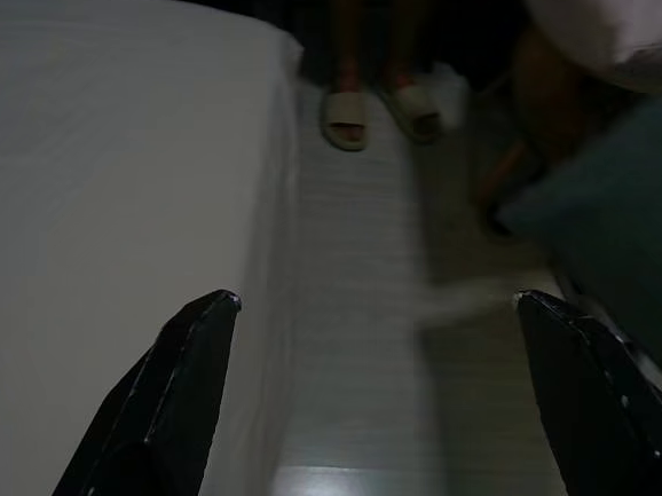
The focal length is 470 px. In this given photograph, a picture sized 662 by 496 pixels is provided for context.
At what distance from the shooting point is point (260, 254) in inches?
19.17

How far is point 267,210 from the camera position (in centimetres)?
52.8

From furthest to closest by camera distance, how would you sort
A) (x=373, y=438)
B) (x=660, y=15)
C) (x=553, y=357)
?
1. (x=373, y=438)
2. (x=660, y=15)
3. (x=553, y=357)

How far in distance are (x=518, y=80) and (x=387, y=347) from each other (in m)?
0.549

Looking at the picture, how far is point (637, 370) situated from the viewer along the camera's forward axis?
7.6cm

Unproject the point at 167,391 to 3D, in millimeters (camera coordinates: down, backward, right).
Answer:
(23, -75, -26)

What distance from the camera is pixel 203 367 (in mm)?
90

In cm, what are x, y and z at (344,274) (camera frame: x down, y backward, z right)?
(5.4, -95.7, 2.7)

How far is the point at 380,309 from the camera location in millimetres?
925

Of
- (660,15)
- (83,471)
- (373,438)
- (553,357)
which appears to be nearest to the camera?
(83,471)

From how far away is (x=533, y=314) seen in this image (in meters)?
0.104

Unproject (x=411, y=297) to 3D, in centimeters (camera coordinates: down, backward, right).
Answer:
(10.1, -95.7, 16.6)

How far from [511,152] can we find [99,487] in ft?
3.688

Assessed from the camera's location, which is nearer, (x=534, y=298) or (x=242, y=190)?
(x=534, y=298)

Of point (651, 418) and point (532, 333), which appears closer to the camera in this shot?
point (651, 418)

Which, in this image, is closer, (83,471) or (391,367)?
(83,471)

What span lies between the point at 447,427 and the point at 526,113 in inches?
23.24

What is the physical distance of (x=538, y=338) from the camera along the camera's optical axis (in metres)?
0.100

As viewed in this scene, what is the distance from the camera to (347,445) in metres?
0.793

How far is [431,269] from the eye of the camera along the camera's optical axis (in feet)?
3.308

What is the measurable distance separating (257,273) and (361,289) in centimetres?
49.7

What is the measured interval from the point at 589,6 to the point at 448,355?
61.2cm

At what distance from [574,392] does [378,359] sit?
80.9 centimetres
